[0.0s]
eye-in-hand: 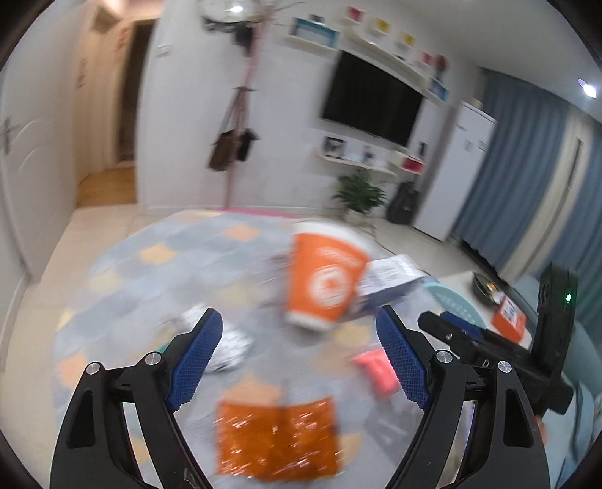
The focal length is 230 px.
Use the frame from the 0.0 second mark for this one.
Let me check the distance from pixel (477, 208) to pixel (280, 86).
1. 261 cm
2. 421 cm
1
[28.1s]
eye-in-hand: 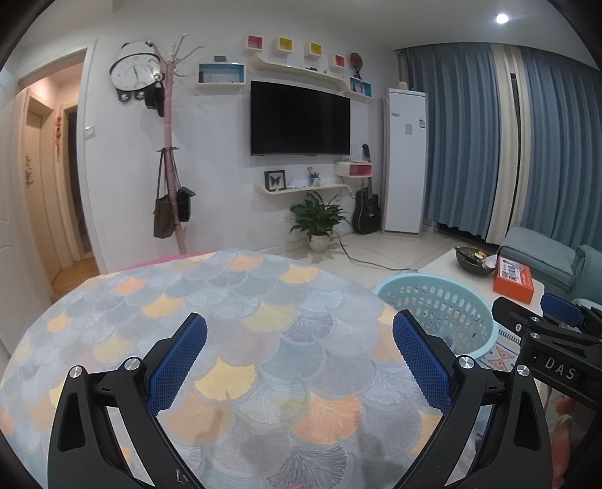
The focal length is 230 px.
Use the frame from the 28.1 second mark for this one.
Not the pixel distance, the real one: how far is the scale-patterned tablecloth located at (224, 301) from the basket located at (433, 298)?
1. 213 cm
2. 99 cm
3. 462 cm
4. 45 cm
4
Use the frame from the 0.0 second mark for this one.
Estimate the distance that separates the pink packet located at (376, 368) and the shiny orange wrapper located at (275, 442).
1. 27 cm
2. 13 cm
2
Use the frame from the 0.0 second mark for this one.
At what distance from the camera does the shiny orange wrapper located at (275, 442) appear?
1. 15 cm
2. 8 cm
1
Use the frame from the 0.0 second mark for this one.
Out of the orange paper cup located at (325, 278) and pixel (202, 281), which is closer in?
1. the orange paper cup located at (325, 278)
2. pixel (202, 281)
1
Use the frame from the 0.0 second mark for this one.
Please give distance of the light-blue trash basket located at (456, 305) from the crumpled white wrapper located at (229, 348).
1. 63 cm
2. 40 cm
1
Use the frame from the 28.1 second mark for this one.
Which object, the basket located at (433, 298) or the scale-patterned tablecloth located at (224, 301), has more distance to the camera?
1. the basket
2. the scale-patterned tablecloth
1
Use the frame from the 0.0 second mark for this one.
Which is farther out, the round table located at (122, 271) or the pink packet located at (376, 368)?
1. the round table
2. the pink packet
1
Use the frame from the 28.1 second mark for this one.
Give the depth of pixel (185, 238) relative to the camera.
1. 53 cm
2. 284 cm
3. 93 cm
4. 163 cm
4
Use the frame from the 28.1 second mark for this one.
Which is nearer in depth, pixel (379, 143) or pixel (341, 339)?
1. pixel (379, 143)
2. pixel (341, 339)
2
